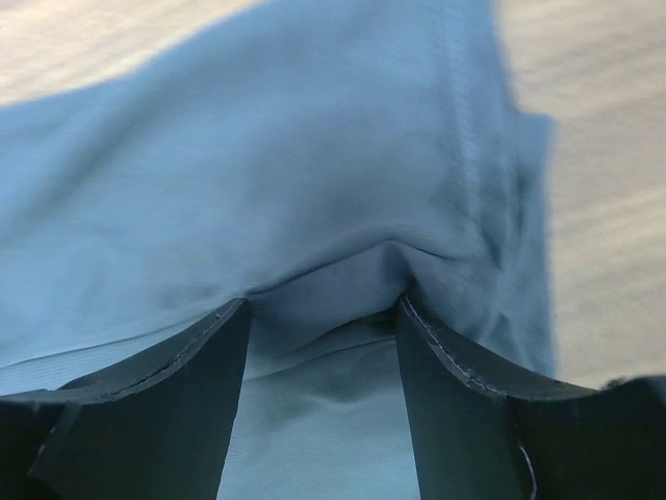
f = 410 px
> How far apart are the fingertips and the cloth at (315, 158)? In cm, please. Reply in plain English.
The straight-line distance between the gripper tips and the cloth at (315, 158) is 5.2 centimeters.
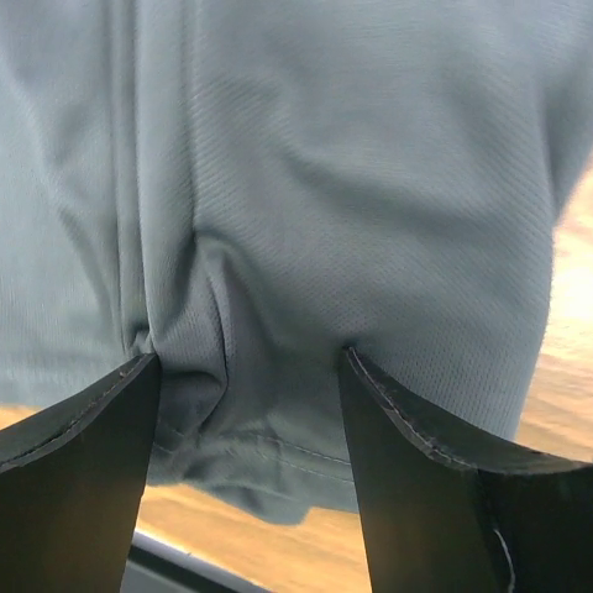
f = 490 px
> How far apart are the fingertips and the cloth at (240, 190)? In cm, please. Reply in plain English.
The straight-line distance between the gripper tips and the cloth at (240, 190) is 5.1 centimeters.
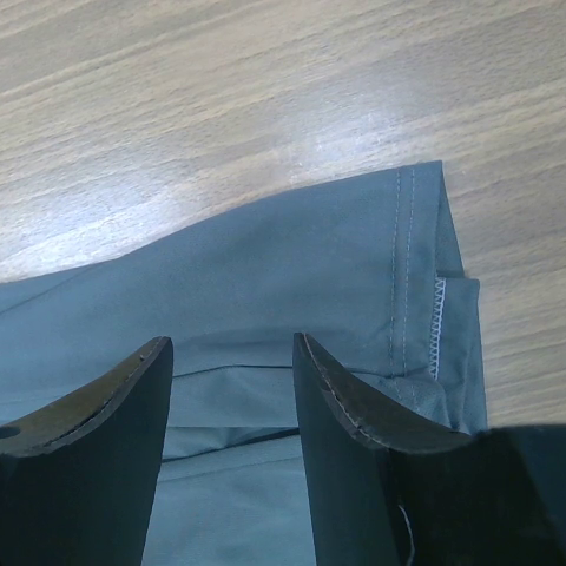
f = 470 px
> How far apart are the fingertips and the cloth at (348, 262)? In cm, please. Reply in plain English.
The straight-line distance between the gripper tips and the cloth at (348, 262) is 9.3 centimeters.
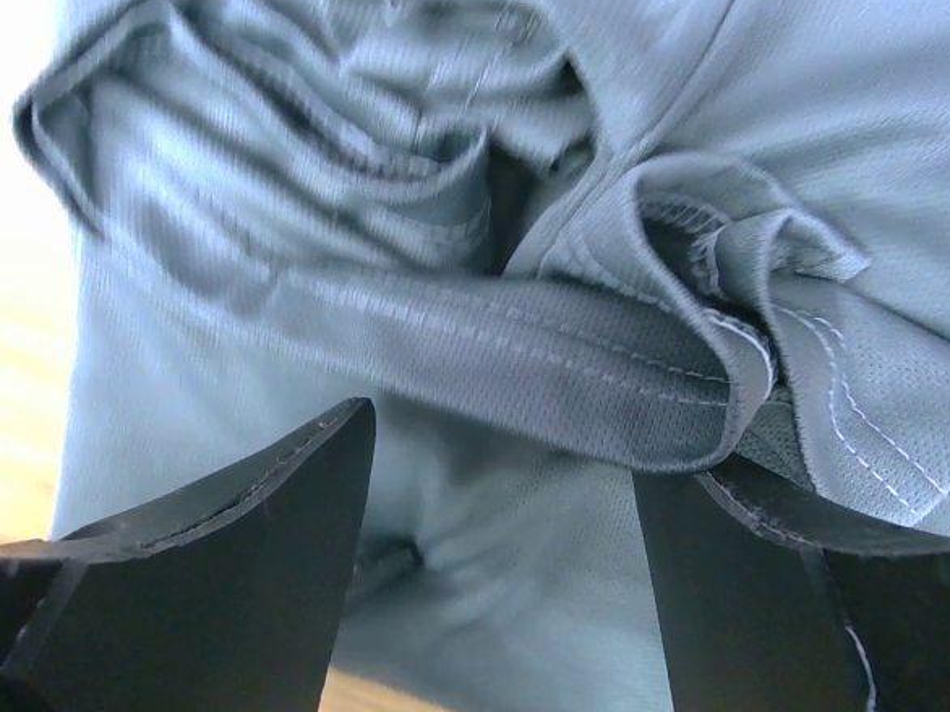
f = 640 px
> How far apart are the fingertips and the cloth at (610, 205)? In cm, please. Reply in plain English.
The straight-line distance between the gripper tips and the cloth at (610, 205) is 5.5 centimeters.
